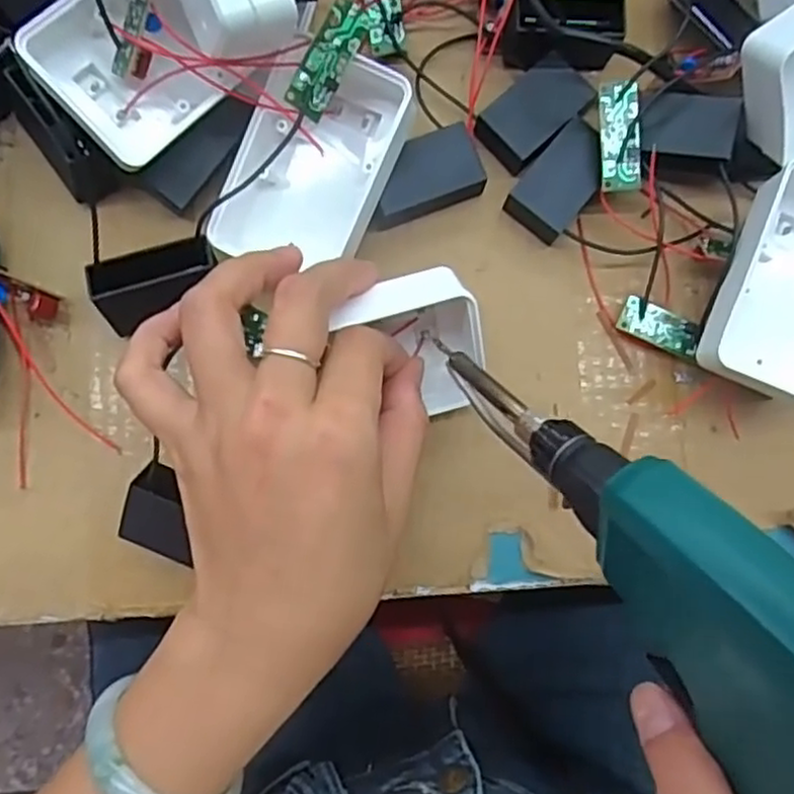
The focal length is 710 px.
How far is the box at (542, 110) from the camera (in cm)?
31.8
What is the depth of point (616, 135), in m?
0.302
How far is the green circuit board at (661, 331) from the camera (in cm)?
31.2
